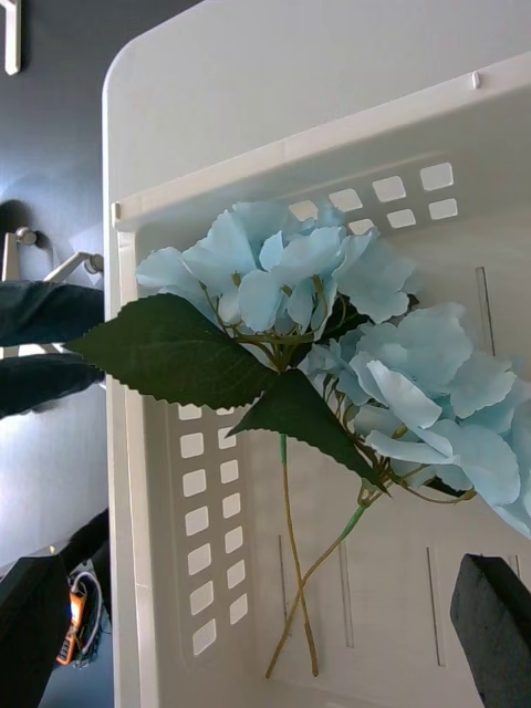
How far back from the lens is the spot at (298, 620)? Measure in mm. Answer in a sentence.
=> The spot at (298, 620) has a depth from the camera of 317 millimeters.
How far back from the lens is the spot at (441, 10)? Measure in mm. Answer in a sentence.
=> The spot at (441, 10) has a depth from the camera of 302 millimeters.
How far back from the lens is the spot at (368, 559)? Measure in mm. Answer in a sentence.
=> The spot at (368, 559) has a depth from the camera of 297 millimeters.
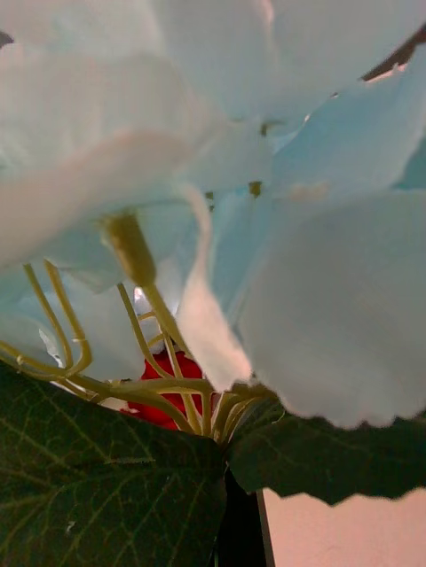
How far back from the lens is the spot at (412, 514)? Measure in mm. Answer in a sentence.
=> The spot at (412, 514) has a depth from the camera of 225 millimeters.
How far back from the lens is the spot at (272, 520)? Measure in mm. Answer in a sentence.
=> The spot at (272, 520) has a depth from the camera of 260 millimeters.
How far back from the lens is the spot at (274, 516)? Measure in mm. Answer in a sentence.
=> The spot at (274, 516) has a depth from the camera of 260 millimeters.
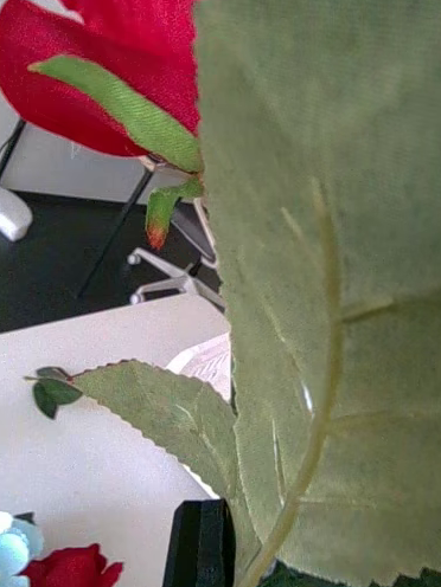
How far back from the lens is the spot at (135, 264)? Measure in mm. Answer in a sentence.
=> The spot at (135, 264) has a depth from the camera of 2795 millimeters.
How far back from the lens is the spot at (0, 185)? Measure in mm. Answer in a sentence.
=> The spot at (0, 185) has a depth from the camera of 2395 millimeters.
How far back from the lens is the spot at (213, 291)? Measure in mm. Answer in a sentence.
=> The spot at (213, 291) has a depth from the camera of 2884 millimeters.
